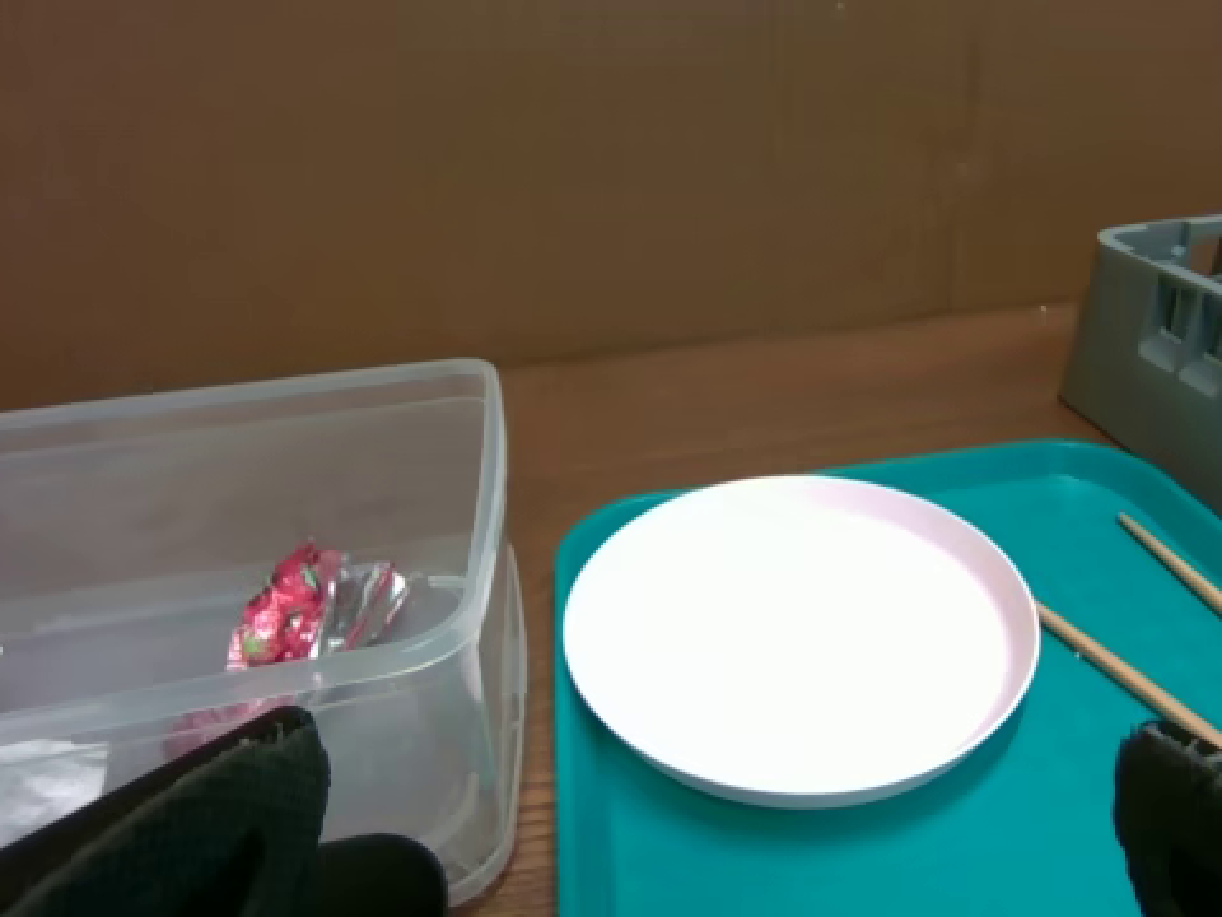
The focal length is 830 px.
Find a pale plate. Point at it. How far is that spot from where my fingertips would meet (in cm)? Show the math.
Where the fingertips would meet: pixel (717, 754), depth ≈ 9.5 cm
Pale plate: pixel (800, 638), depth ≈ 33.8 cm
Forward = object depth - fingertip depth = 33.8 - 9.5 = 24.3 cm
Right of the fingertips ≈ 3.1 cm
Down from the fingertips ≈ 3.8 cm
Total distance = √(forward² + right² + down²) = √(24.3² + 3.1² + 3.8²) = 24.8 cm
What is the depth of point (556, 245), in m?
0.570
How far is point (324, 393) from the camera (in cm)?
33.8
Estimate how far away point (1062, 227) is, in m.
0.636
